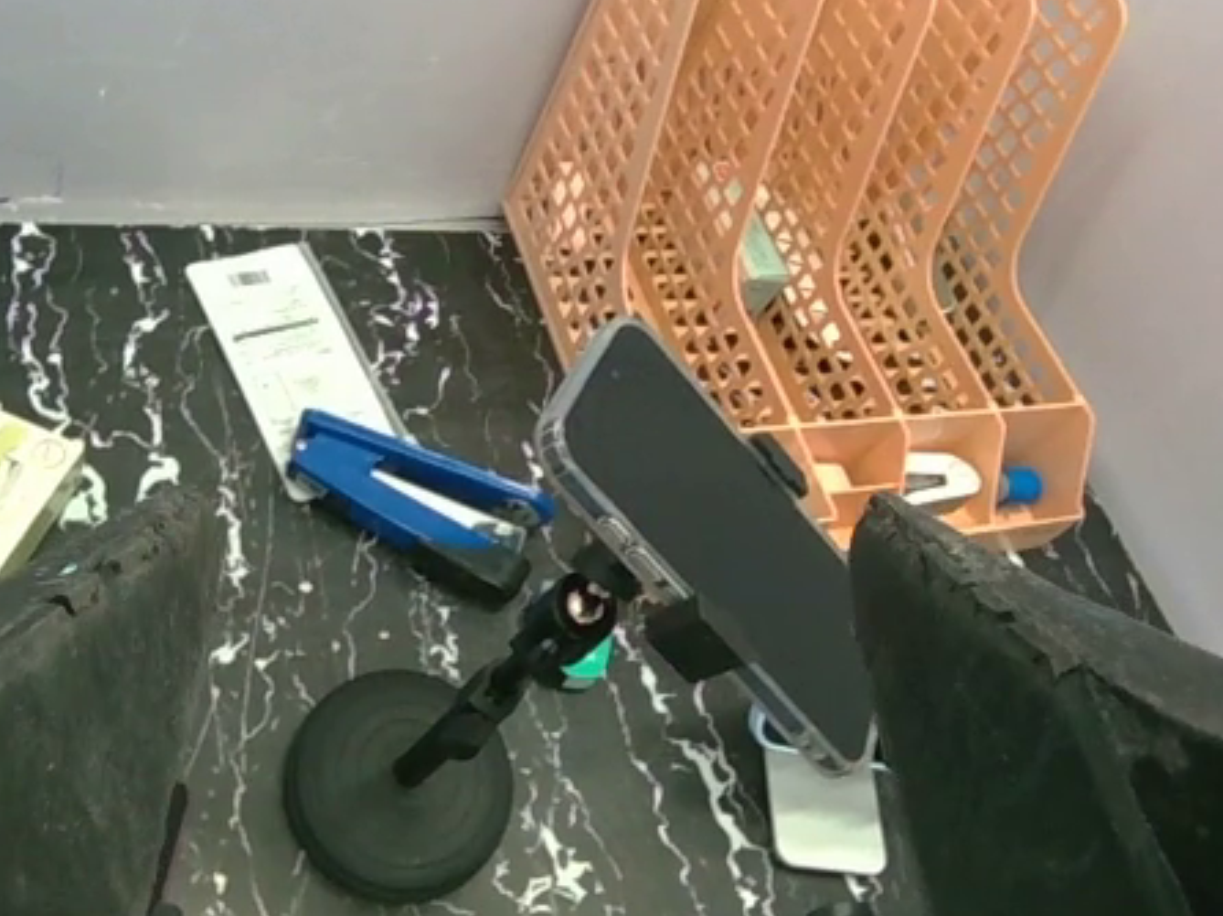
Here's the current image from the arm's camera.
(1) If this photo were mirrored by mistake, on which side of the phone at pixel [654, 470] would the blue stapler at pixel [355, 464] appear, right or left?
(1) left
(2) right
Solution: 2
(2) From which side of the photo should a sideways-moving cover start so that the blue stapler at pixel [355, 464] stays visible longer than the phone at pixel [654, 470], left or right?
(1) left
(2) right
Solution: 2
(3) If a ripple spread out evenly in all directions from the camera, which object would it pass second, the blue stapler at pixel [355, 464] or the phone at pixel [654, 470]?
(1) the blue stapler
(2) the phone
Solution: 1
